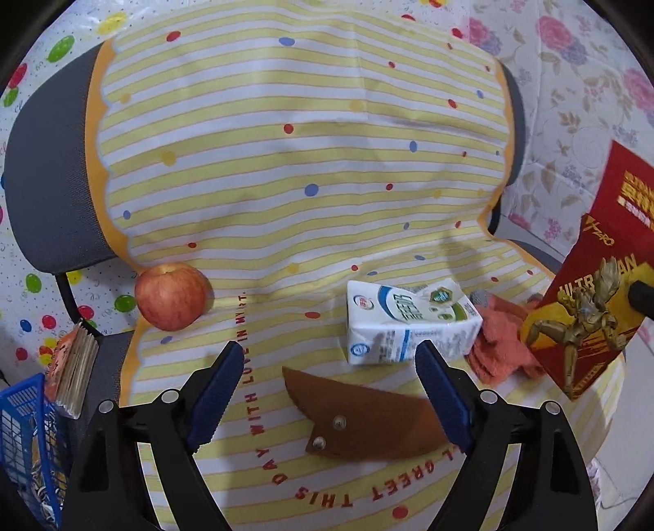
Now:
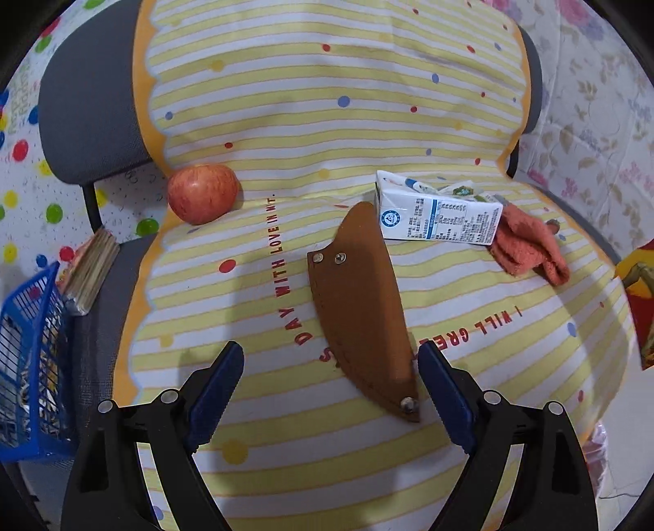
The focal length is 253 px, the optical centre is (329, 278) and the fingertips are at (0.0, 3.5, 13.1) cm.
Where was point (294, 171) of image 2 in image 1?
[263, 270]
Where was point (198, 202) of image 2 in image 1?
[167, 316]
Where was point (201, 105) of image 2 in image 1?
[157, 204]
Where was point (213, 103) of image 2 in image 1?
[170, 202]
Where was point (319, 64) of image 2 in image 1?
[281, 151]
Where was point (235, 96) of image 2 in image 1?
[191, 194]
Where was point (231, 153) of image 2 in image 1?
[196, 252]
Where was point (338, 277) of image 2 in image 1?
[310, 414]
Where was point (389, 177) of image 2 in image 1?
[360, 293]
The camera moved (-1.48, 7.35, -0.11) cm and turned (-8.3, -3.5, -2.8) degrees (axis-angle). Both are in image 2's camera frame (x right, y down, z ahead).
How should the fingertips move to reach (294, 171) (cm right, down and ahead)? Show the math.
Same point in image 1: (263, 270)
Lens distortion: too large to triangulate
Estimated depth ≈ 27.9 cm
Right of the camera ≈ -4.1 cm
Down from the camera ≈ -12.8 cm
Offset = (right, down, depth) - fingertips = (-4.1, -12.8, 27.9) - (0.0, 3.5, 13.1) = (-4.1, -16.3, 14.8) cm
If I closed now, would that point be between the fingertips? no
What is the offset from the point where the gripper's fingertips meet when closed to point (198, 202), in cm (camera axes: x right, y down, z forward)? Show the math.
Same point in image 1: (167, 316)
Lens distortion: too large to triangulate
Estimated depth ≈ 22.1 cm
Right of the camera ≈ -13.1 cm
Down from the camera ≈ -7.6 cm
Offset = (right, down, depth) - fingertips = (-13.1, -7.6, 22.1) - (0.0, 3.5, 13.1) = (-13.1, -11.1, 9.0) cm
If I closed now, would that point be between the fingertips? no
